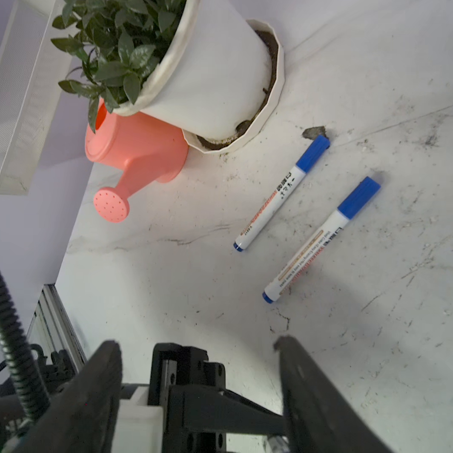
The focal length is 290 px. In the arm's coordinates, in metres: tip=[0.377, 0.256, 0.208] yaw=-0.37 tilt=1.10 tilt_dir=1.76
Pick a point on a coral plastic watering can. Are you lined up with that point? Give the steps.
Coral plastic watering can: pixel (139, 145)
Where the gripper would land if it went straight down: (375, 336)
Error right in the picture ≈ -0.205 m
Error up in the picture ≈ 0.203 m
Picture right, in the arm's axes = (cos(yaw), sin(yaw)) = (cos(-0.37), sin(-0.37)) = (0.932, -0.362)
Picture up, in the arm's axes = (-sin(yaw), cos(yaw)) = (0.362, 0.932)
Move = error right * picture right + error up * picture up = -0.205 * (0.932, -0.362) + 0.203 * (0.362, 0.932) = (-0.118, 0.263) m
Target = tip + move = (0.377, 0.256) + (-0.118, 0.263) = (0.259, 0.519) m
Distance to move = sqrt((-0.118)^2 + 0.263^2) = 0.288 m
Lined up (within 0.02 m)? 0.288 >= 0.02, so no
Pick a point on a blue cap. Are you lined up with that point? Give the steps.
Blue cap: pixel (367, 189)
Where the gripper would land if it went straight down: (375, 336)
Error right in the picture ≈ 0.020 m (measured parallel to the ground, though from here the point appears left of the landing spot)
Error up in the picture ≈ 0.101 m
Picture right, in the arm's axes = (cos(yaw), sin(yaw)) = (cos(-0.37), sin(-0.37)) = (0.932, -0.362)
Picture up, in the arm's axes = (-sin(yaw), cos(yaw)) = (0.362, 0.932)
Move = error right * picture right + error up * picture up = 0.020 * (0.932, -0.362) + 0.101 * (0.362, 0.932) = (0.055, 0.087) m
Target = tip + move = (0.377, 0.256) + (0.055, 0.087) = (0.432, 0.343) m
Distance to move = sqrt(0.055^2 + 0.087^2) = 0.103 m
Lined up (within 0.02 m)? 0.103 >= 0.02, so no
